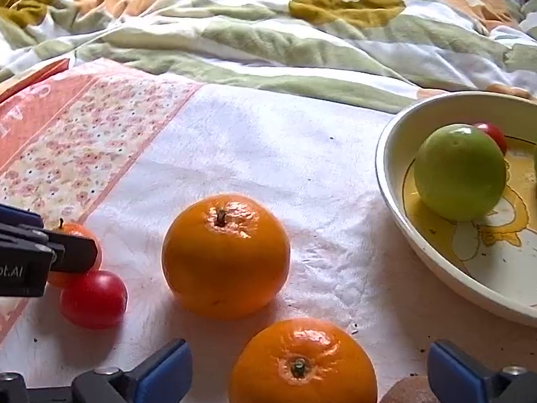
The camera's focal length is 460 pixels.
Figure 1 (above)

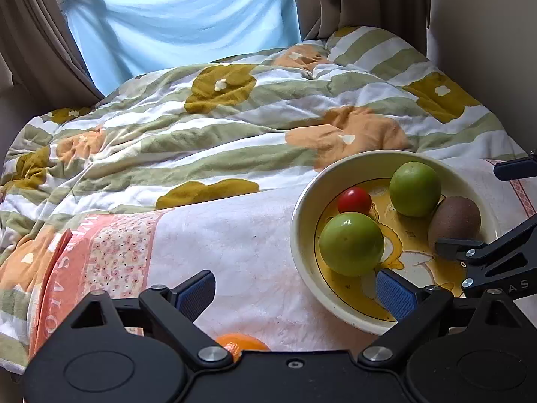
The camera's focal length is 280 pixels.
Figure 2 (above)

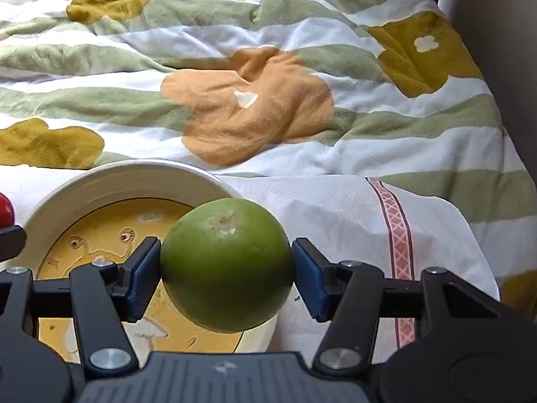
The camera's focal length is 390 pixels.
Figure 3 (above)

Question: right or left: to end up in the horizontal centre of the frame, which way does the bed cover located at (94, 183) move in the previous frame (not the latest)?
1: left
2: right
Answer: 2

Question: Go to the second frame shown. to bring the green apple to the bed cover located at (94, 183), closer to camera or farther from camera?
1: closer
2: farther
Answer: 2

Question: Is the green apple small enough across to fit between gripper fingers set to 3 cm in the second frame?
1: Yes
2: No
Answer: 2

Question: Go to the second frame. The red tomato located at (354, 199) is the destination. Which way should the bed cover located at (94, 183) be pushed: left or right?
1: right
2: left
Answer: 1

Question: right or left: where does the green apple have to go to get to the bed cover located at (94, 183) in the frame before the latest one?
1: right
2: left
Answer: 2

